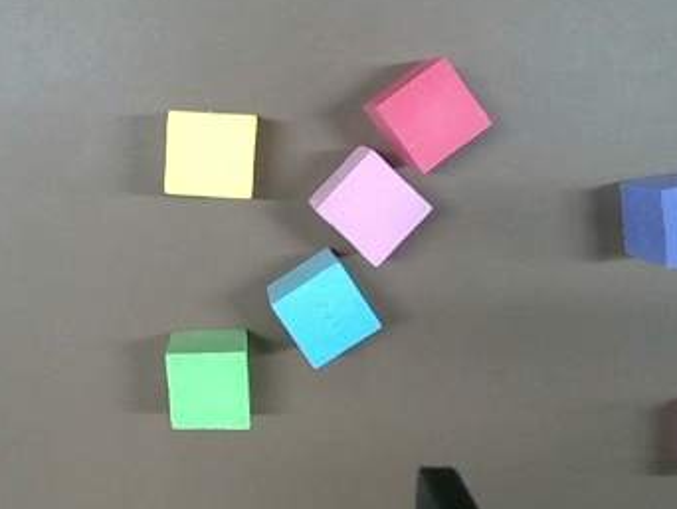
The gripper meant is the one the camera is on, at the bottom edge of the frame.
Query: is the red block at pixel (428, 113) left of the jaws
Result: No
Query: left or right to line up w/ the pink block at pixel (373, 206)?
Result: Right
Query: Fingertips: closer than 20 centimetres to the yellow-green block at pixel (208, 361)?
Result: No
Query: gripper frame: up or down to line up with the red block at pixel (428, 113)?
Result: Up
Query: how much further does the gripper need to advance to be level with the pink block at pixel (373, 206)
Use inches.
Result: About 15.3 inches
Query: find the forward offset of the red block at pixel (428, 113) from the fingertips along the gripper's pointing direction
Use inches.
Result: About 15.2 inches
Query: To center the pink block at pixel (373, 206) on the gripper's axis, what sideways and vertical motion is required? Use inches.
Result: Right 4.1 inches and up 1.4 inches
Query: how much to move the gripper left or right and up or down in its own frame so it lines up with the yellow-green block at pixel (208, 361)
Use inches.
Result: Left 0.5 inches and down 3.1 inches
